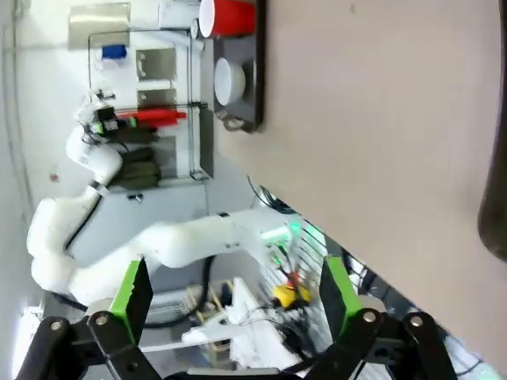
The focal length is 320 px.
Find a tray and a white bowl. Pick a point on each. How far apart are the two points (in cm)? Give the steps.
Tray: at (242, 114), depth ~ 73.7 cm
White bowl: at (229, 76), depth ~ 67.7 cm
Offset in the image plane ~ 8.0 cm
Depth offset = 73.7 - 67.7 = 6.0 cm
Total distance = sqrt(offset in the image plane**2 + depth offset**2) = sqrt(8.0**2 + 6.0**2) = 10.0 cm
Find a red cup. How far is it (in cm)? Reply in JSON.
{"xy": [224, 16], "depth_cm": 60.7}
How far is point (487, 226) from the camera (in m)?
0.22
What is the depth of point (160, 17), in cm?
356.9
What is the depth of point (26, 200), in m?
3.34
